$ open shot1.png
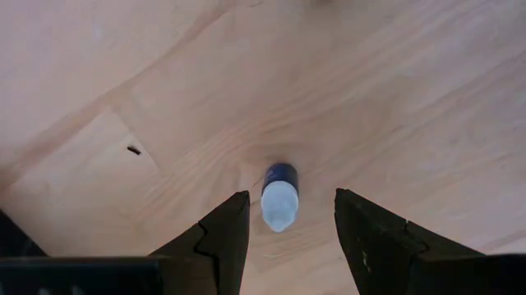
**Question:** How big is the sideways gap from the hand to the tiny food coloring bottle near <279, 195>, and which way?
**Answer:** left 0.3 centimeters

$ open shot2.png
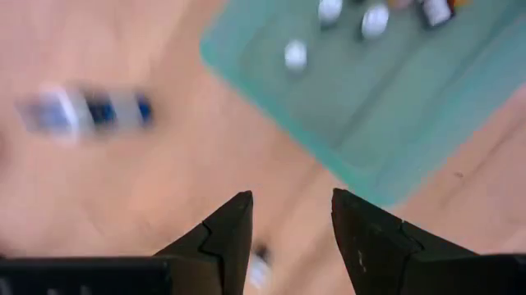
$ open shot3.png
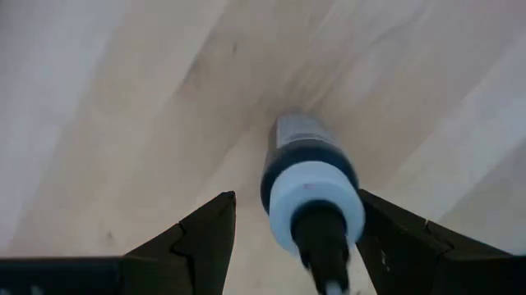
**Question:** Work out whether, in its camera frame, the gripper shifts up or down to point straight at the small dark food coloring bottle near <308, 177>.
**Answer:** up

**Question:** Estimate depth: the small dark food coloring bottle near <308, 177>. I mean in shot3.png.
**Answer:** 7.7 centimeters

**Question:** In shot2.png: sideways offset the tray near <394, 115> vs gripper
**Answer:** right 11.1 centimeters

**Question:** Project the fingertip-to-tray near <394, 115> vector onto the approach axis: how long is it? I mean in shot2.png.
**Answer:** 14.9 centimeters

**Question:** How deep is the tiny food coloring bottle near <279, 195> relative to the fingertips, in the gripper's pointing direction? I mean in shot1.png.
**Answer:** 1.4 centimeters

